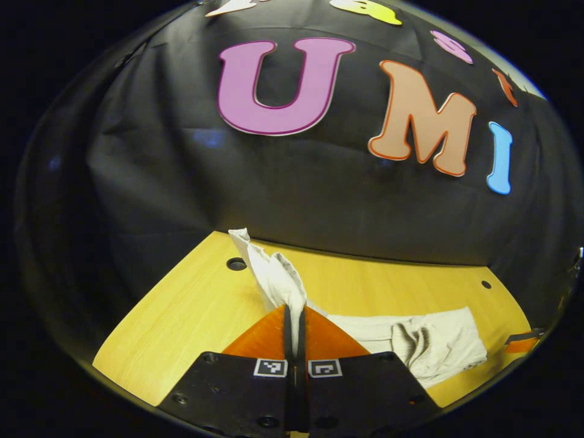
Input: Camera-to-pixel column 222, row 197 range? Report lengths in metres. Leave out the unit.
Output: 0.480
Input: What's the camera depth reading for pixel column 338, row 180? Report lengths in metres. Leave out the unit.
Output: 0.432
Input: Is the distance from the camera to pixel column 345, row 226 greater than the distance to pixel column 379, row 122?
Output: yes
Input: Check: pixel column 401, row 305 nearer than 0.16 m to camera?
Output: no
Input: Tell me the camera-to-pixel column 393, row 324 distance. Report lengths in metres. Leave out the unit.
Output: 0.290
